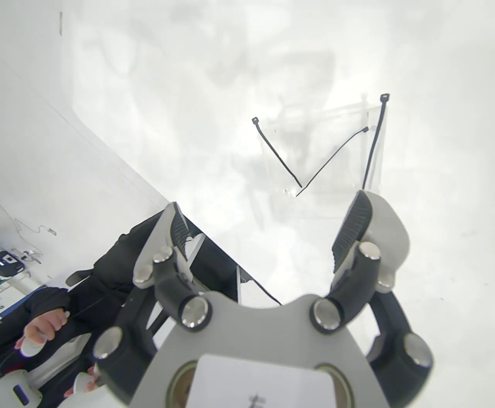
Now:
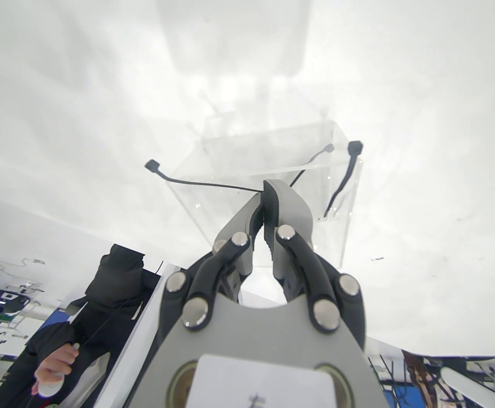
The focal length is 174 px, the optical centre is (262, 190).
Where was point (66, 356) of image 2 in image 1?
[55, 320]
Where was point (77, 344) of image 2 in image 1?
[68, 313]
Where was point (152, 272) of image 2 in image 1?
hidden
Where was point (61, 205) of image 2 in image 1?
[158, 164]
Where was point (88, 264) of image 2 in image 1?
[93, 246]
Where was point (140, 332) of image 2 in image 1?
hidden
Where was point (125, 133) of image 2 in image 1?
[234, 122]
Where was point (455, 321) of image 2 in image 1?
[457, 371]
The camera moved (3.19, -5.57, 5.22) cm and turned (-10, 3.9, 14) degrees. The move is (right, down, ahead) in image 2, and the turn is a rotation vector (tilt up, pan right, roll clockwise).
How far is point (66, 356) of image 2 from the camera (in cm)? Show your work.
Match in image 1: (55, 320)
Lens distortion: too large to triangulate
Depth by eye ≈ 60.5 cm
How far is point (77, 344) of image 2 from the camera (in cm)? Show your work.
Match in image 1: (68, 313)
Lens distortion: small
With the camera's turn undone = (68, 313) rotated by (10, -3.9, -14) degrees = (97, 319)
Shift in y = 319 − 344 = -25 px
Pixels from centre = 319 − 190 = 129 px
Depth = (focal length × move down − pixels from centre × move ahead) / shift = (174 × (-5.57) − 129 × 5.22) / (-25) = (-969.18 − 673.38) / (-25) = -1642.56 / (-25) = 65.7 cm
